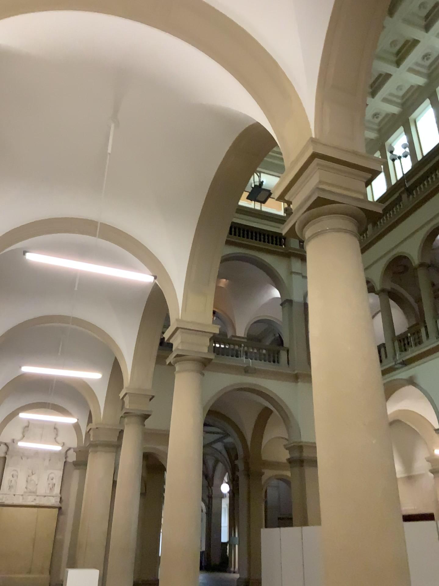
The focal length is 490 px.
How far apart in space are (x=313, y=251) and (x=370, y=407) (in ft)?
4.57

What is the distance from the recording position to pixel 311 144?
14.6 feet

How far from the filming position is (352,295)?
387cm

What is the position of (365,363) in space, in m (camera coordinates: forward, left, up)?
(3.63, -1.08, -0.54)

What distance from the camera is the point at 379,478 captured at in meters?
3.22

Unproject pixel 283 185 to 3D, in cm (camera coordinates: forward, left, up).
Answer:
(456, -59, 99)

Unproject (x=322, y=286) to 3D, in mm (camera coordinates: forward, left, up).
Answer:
(3959, -824, 43)

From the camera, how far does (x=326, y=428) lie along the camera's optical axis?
344 centimetres

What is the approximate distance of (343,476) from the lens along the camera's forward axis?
326 centimetres

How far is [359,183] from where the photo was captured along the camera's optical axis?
14.4 ft

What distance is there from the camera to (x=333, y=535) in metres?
3.12

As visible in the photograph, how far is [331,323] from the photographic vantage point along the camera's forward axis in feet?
12.3

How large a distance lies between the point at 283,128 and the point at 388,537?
11.3 ft

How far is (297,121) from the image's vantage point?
15.1 ft
